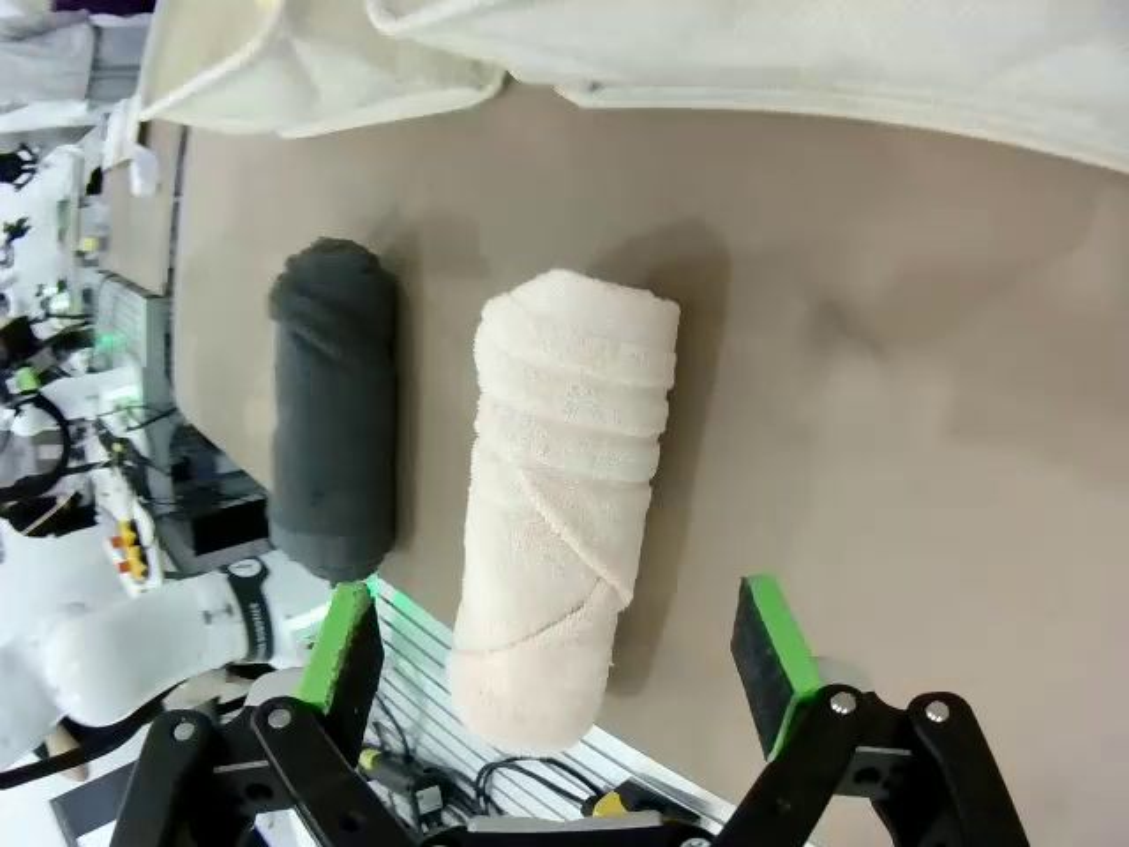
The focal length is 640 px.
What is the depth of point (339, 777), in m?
0.078
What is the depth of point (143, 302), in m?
1.416
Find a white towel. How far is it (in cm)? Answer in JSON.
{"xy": [574, 352], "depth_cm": 22.5}
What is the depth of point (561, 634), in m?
0.253
